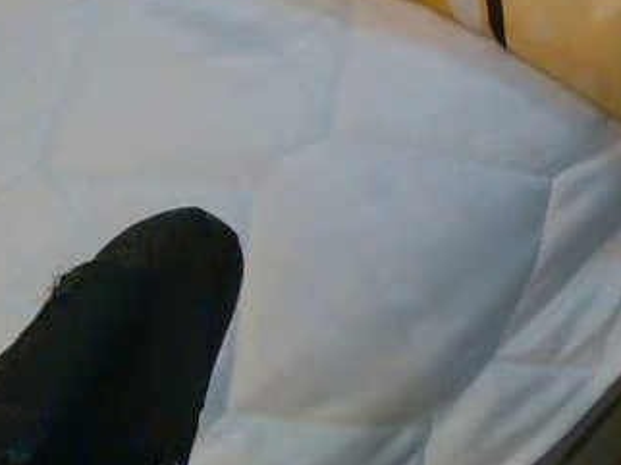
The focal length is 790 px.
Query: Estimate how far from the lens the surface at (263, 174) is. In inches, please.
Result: 12.5 in
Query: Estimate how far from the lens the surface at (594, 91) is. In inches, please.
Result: 11.7 in
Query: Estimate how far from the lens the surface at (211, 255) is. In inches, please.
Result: 3.9 in
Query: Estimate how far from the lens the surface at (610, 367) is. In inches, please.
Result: 13.3 in
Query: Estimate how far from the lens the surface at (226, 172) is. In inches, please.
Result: 12.7 in
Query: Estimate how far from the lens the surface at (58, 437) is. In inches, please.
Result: 2.6 in
